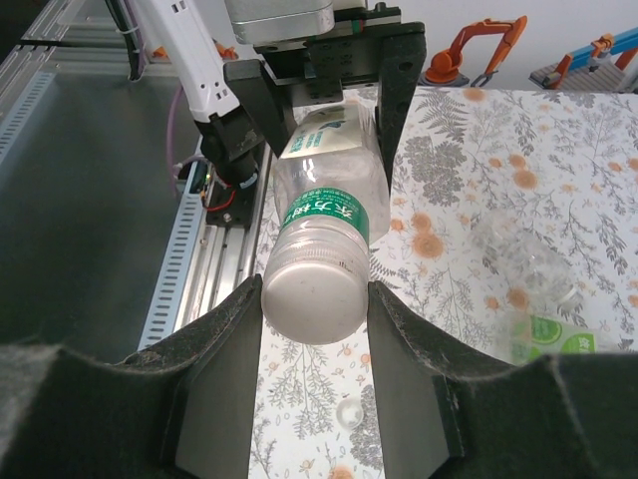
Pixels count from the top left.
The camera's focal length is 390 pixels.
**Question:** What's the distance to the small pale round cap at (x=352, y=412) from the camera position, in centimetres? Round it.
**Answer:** Close to 47 centimetres.

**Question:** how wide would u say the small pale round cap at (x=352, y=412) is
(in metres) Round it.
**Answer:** Roughly 0.03 metres.

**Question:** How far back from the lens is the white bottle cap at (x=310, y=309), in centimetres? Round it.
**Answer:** Around 14 centimetres.

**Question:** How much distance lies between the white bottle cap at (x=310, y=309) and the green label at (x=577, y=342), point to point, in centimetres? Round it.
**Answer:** 45 centimetres or so.

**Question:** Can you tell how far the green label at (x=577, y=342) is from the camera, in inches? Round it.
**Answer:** Roughly 18 inches from the viewpoint.

